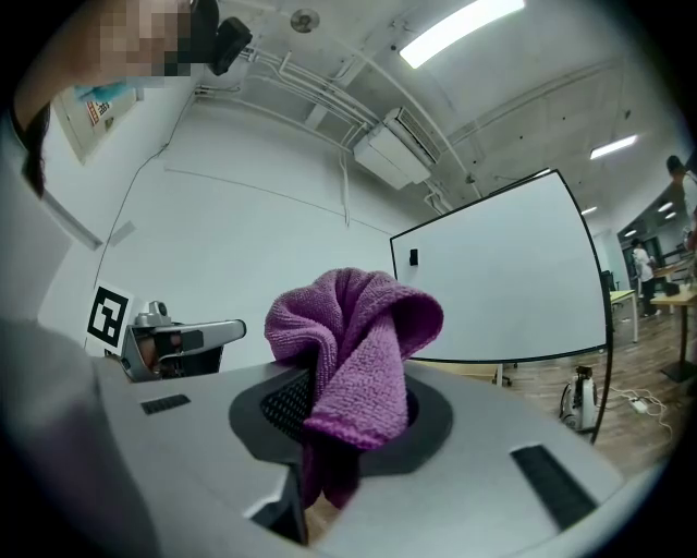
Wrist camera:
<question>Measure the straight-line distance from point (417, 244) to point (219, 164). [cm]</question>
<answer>165.2 cm</answer>
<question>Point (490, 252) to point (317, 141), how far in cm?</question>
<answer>215.4 cm</answer>
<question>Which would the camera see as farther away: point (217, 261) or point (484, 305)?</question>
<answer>point (217, 261)</answer>
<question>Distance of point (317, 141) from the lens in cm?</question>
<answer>169.0 cm</answer>
